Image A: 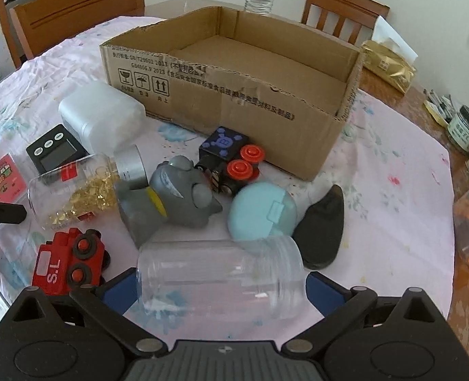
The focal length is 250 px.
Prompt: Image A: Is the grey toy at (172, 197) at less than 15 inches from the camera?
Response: Yes.

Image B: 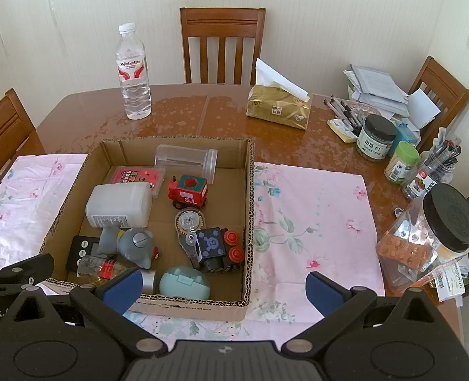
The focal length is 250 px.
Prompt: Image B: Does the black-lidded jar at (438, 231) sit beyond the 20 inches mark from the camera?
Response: No.

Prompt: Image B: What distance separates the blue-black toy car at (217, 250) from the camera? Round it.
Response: 11 inches.

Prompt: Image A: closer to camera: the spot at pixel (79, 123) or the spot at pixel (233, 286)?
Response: The spot at pixel (233, 286) is the nearer one.

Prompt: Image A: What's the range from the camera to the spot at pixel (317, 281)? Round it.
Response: It's roughly 5 inches from the lens.

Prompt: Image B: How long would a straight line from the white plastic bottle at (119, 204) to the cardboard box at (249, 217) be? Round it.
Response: It's about 7 inches.

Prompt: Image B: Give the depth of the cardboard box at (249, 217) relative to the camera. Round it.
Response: 11 inches, roughly.

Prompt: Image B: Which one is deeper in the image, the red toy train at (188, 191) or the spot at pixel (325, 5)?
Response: I'd go with the spot at pixel (325, 5).

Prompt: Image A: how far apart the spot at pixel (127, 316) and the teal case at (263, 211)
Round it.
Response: 5 inches

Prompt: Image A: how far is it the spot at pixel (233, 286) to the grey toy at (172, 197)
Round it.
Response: About 3 inches, straight-line.

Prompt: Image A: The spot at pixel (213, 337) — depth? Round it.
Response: Looks like 6 inches.

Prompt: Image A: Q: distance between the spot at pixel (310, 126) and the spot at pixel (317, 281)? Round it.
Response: Around 5 inches, point to point.

